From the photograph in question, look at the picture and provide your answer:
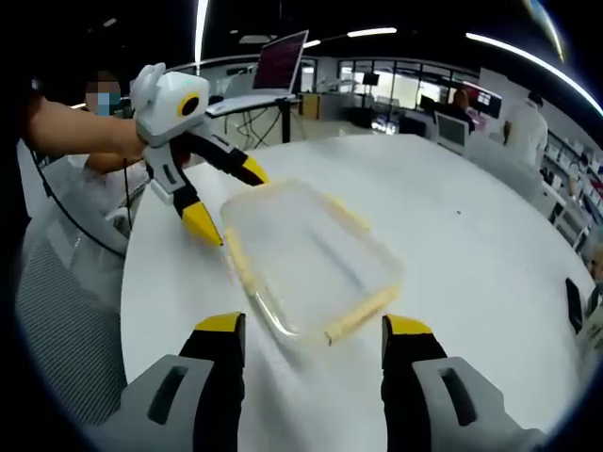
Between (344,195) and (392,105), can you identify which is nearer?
(344,195)

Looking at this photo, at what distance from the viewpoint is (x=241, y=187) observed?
36.5 cm

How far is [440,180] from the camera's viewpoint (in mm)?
439

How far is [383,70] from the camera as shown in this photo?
139.05 inches

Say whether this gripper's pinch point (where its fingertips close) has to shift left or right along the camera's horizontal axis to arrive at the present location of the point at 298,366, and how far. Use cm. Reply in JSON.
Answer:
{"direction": "left", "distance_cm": 2.1}

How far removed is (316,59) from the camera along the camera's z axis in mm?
4048

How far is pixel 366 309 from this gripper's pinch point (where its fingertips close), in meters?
0.028

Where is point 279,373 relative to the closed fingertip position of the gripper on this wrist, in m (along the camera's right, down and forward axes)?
(-0.037, 0.068, 0.009)

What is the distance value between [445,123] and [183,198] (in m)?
2.344

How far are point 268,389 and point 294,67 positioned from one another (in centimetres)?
71.4

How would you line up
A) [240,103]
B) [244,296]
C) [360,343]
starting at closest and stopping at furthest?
1. [360,343]
2. [244,296]
3. [240,103]

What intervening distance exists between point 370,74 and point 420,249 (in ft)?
15.833

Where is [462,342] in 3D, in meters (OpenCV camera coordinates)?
(0.166, 0.123, 0.143)

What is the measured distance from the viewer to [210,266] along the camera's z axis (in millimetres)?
221

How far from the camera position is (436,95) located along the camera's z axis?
308.5 centimetres

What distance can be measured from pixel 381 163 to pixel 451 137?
6.007ft

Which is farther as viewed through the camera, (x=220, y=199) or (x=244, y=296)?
(x=220, y=199)

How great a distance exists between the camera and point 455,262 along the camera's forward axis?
0.230m

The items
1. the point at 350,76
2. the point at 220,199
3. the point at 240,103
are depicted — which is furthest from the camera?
the point at 350,76

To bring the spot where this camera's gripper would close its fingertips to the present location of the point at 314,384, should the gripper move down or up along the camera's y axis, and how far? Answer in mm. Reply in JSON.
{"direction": "down", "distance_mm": 75}

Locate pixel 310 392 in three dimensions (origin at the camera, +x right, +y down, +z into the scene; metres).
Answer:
(0.001, 0.135, 0.124)

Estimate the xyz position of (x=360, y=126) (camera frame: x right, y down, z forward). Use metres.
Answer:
(1.181, -2.395, 4.125)

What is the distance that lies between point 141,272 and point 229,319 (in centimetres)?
22.2

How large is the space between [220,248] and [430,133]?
13.970 feet

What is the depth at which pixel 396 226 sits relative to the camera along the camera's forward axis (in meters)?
0.287

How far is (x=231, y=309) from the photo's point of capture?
0.182 metres

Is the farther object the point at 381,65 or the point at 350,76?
the point at 350,76
